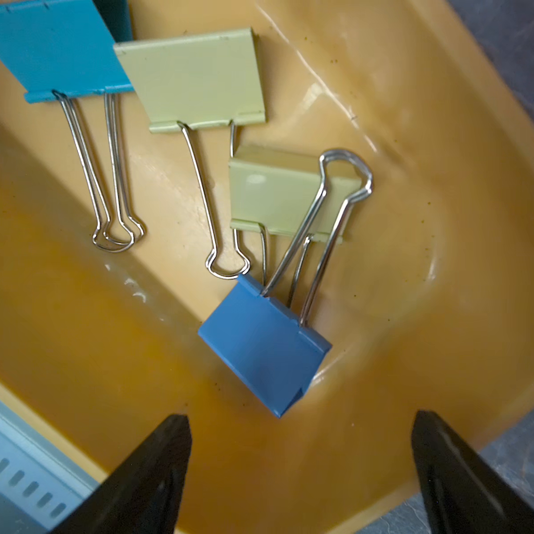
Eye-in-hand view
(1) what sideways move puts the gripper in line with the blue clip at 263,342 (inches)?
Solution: left 0.6 inches
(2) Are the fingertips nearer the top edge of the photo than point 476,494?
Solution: yes
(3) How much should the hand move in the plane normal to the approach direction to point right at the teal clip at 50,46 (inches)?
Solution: left 3.8 inches and up 4.2 inches
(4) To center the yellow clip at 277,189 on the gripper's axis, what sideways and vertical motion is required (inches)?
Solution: left 0.3 inches and up 2.3 inches
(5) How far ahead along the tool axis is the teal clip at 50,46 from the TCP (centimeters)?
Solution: about 7.5 centimeters
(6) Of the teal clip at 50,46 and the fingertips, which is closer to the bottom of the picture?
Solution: the fingertips
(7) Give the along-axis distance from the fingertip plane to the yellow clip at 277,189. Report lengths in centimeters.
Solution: about 5.6 centimeters
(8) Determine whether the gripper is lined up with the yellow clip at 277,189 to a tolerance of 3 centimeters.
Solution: no
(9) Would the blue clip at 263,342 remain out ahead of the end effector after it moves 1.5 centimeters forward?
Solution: yes
